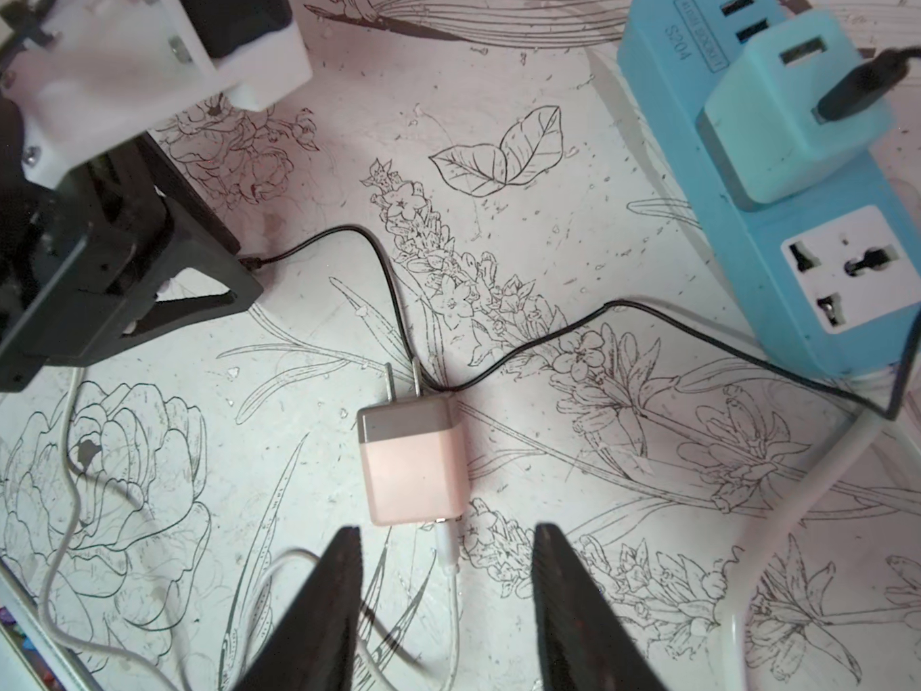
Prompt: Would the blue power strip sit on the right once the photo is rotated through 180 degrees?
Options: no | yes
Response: no

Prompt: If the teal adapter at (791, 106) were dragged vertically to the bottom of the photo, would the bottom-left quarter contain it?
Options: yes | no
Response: no

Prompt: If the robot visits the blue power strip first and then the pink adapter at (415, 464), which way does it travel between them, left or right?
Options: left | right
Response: left

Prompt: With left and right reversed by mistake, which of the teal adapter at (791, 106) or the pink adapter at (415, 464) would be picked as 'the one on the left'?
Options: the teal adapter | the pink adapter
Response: the teal adapter

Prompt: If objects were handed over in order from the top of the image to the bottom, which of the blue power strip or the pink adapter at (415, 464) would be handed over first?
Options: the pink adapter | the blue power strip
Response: the blue power strip

